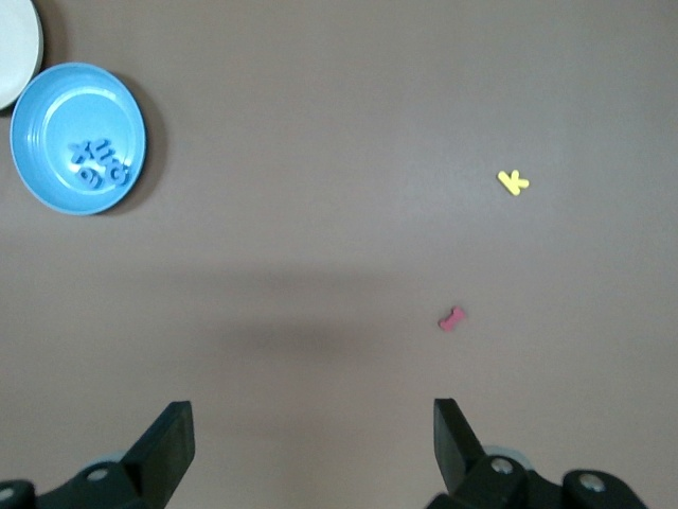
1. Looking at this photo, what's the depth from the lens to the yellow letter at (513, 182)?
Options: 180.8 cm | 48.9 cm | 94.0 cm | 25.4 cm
48.9 cm
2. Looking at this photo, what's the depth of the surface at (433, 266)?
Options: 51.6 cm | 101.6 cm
51.6 cm
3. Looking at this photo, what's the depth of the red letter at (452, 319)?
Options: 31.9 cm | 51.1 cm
51.1 cm
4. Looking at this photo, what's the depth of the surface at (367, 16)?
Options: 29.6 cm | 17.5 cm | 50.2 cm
50.2 cm
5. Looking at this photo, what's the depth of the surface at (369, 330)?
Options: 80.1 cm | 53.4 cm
53.4 cm
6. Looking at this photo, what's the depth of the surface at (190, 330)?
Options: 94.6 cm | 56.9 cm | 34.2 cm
56.9 cm
